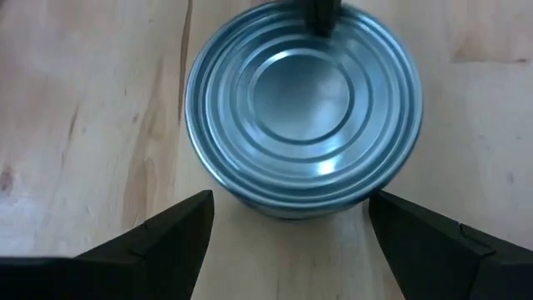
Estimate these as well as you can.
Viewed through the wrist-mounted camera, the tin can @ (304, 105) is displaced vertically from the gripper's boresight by 4 cm up.
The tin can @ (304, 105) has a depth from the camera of 9 cm.
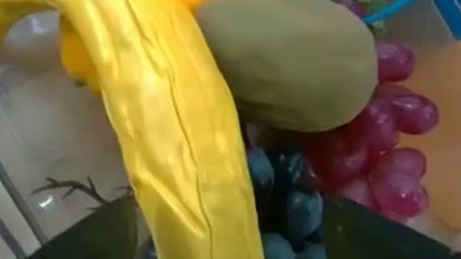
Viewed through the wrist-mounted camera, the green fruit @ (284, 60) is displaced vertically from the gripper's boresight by 3 cm up.
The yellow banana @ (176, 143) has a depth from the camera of 11 cm.
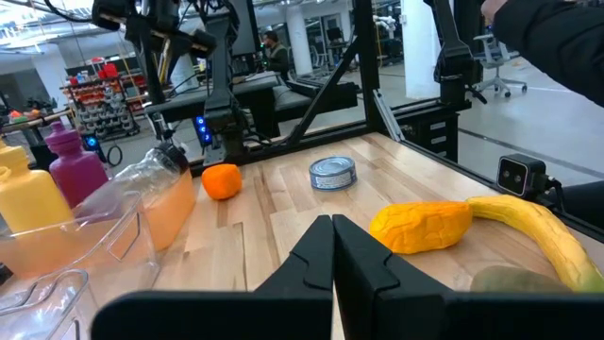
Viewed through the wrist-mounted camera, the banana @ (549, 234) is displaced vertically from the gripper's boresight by 10 cm down.
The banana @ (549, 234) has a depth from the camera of 29 cm.
